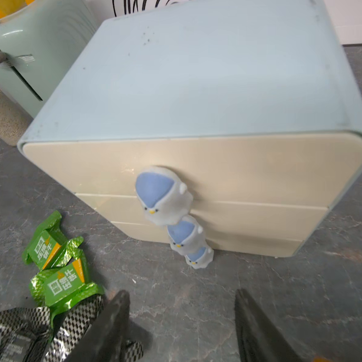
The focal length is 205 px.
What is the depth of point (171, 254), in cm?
22.8
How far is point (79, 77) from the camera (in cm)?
13.4
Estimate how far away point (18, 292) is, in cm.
24.9
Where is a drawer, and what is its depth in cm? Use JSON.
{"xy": [196, 91], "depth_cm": 9.7}
